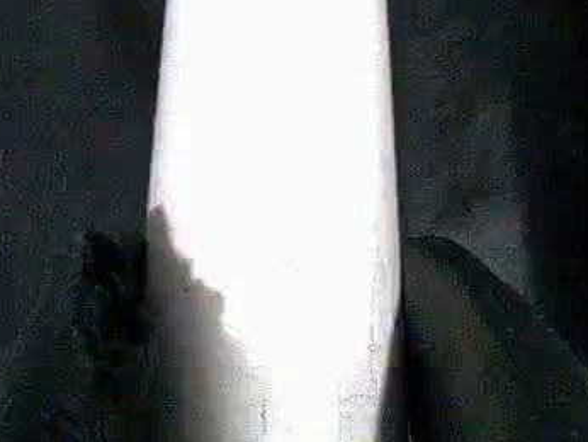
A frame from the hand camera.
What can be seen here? There's a glaring white upright strip, a ragged dark shape on the left, a dark curved shape on the right, and a dark grey background.
Give the depth of pixel [305, 277] relative to the camera. A rough figure will do. 3in
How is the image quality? It's poor, with heavy overexposure in the middle, deep shadows and grainy, blurry detail.
Measure how far pixel [305, 277] and pixel [427, 196] are from each other. A rough figure will do. 4in
what is distance of pixel [420, 56] to the camera
A rough figure will do. 8in
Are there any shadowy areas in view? Yes, there are shadowy areas in view.
What's the distance between pixel [299, 215] and pixel [420, 56]? A rough figure will do. 5in
